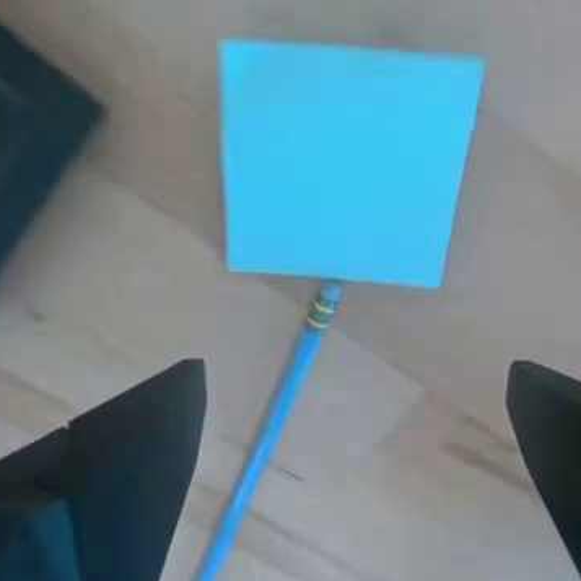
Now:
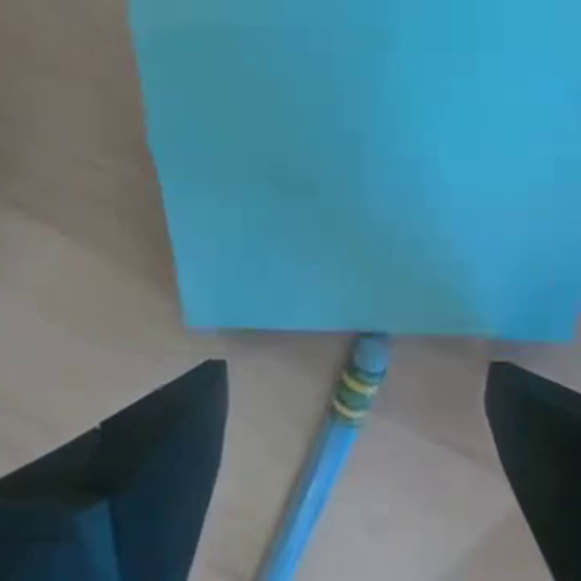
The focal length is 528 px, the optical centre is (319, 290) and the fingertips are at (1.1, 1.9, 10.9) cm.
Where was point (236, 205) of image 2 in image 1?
[266, 196]
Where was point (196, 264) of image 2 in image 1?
[241, 229]
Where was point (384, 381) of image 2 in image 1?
[338, 306]
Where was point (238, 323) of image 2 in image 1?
[258, 269]
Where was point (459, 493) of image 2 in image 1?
[381, 386]
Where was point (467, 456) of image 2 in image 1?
[385, 360]
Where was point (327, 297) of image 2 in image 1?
[308, 249]
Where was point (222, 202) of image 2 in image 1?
[259, 194]
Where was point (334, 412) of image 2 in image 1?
[308, 324]
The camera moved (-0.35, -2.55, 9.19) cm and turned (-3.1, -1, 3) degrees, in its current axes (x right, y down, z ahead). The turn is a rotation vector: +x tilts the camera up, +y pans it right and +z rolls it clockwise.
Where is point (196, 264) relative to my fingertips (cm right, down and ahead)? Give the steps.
In image 1: (241, 229)
Lens distortion: small
Corrected for the turn = (241, 229) rotated by (3.1, 1, -3) degrees = (246, 204)
Parallax in y = 204 - 264 = -60 px
Pixels from centre = 204 - 290 = -86 px
Depth = (focal length * move down - pixels from centre * move ahead) / parallax = (528 * (-2.55) - (-86) * 9.19) / (-60) = (-1346.4 - (-790.34)) / (-60) = -556.06 / (-60) = 9.3 cm
Right of the camera = (x - centre x) * depth / focal length = (196 - 319) * 9.3 / 528 = -2.2 cm
Down from the camera = (y - centre y) * depth / focal length = (264 - 290) * 9.3 / 528 = -0.5 cm
Offset = (right, down, depth) - fingertips = (-2.2, -0.5, 9.3) - (1.1, 1.9, 10.9) = (-3.3, -2.4, -1.6) cm
Between the fingers? no
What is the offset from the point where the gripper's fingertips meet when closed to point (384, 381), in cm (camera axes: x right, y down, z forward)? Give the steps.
In image 1: (338, 306)
Lens distortion: small
Corrected for the turn = (338, 306) rotated by (3.1, 1, -3) degrees = (347, 276)
Parallax in y = 276 - 381 = -105 px
Pixels from centre = 276 - 290 = -14 px
Depth = (focal length * move down - pixels from centre * move ahead) / parallax = (528 * (-2.55) - (-14) * 9.19) / (-105) = (-1346.4 - (-128.66)) / (-105) = -1217.74 / (-105) = 11.6 cm
Right of the camera = (x - centre x) * depth / focal length = (384 - 319) * 11.6 / 528 = 1.4 cm
Down from the camera = (y - centre y) * depth / focal length = (381 - 290) * 11.6 / 528 = 2.0 cm
Offset = (right, down, depth) - fingertips = (1.4, 2.0, 11.6) - (1.1, 1.9, 10.9) = (0.3, 0.1, 0.7) cm
Between the fingers? maybe
